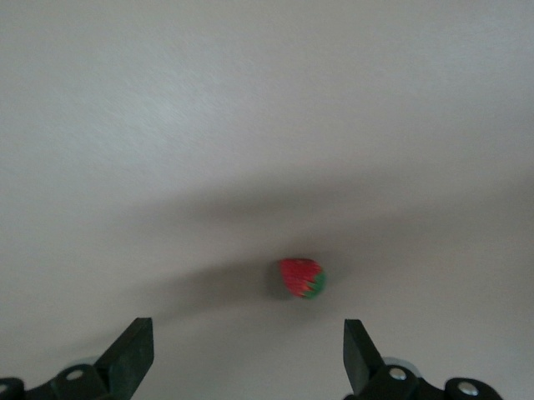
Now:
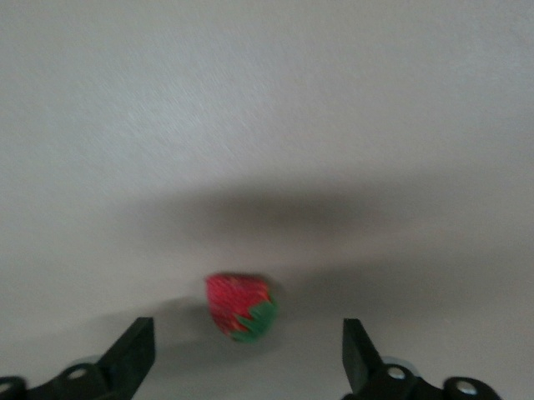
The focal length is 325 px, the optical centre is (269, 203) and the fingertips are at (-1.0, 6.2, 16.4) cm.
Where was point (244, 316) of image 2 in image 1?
[311, 281]
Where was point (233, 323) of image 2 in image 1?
[303, 286]
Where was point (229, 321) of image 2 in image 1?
[299, 285]
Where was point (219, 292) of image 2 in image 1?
[291, 269]
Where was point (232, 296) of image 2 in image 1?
[300, 270]
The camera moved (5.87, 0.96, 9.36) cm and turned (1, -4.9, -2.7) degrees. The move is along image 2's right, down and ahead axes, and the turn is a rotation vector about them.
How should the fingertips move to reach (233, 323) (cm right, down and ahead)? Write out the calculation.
Match in image 1: (303, 286)
Lens distortion: small
Corrected for the turn = (303, 286) rotated by (-1, 4.9, 2.7) degrees = (327, 295)
Parallax in x = 327 - 233 = 94 px
Pixels from centre = 327 - 269 = 58 px
Depth = (focal length * move right - pixels from centre * move ahead) / parallax = (325 * 5.87 - 58 * 9.36) / 94 = (1907.75 - 542.88) / 94 = 1364.87 / 94 = 14.5 cm
Right of the camera = (x - centre x) * depth / focal length = (233 - 269) * 14.5 / 325 = -1.6 cm
Down from the camera = (y - centre y) * depth / focal length = (323 - 203) * 14.5 / 325 = 5.4 cm
From the fingertips = (right, down, depth) - fingertips = (-1.6, 5.4, 14.5) - (-1.0, 6.2, 16.4) = (-0.6, -0.8, -1.9) cm
Between the fingers? yes
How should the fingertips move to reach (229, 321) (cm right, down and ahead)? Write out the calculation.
Match in image 1: (299, 285)
Lens distortion: small
Corrected for the turn = (299, 285) rotated by (-1, 4.9, 2.7) degrees = (323, 294)
Parallax in x = 323 - 229 = 94 px
Pixels from centre = 323 - 269 = 54 px
Depth = (focal length * move right - pixels from centre * move ahead) / parallax = (325 * 5.87 - 54 * 9.36) / 94 = (1907.75 - 505.44) / 94 = 1402.31 / 94 = 14.9 cm
Right of the camera = (x - centre x) * depth / focal length = (229 - 269) * 14.9 / 325 = -1.8 cm
Down from the camera = (y - centre y) * depth / focal length = (321 - 203) * 14.9 / 325 = 5.4 cm
From the fingertips = (right, down, depth) - fingertips = (-1.8, 5.4, 14.9) - (-1.0, 6.2, 16.4) = (-0.8, -0.8, -1.5) cm
Between the fingers? yes
